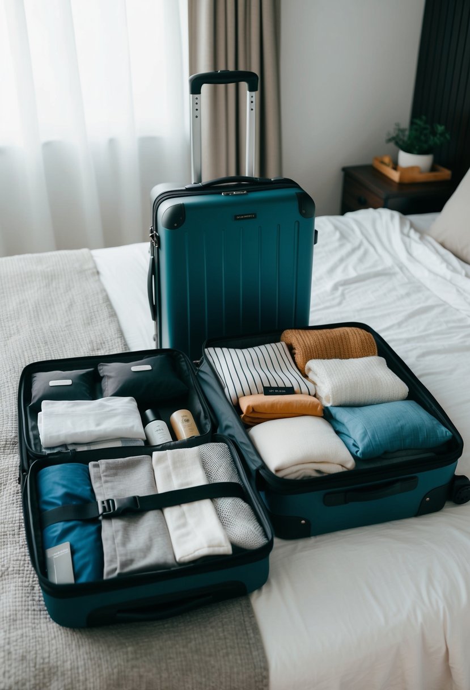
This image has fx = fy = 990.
What's the span of the suitcase handle grip at (165, 605) along its longest direction? Give it in feet.
Answer:
0.9 feet
Tell me the distance from the viewpoint to the second open suitcase at (132, 492). Give it in feet.
Answer:
6.0 feet
I want to know how far the suitcase handle grip at (165, 605) is from the camera. Give it in feet.
Answer:
5.7 feet
How long is the blue folded clothing at (386, 428) in reality? Give it in feet.
Answer:
0.8 feet
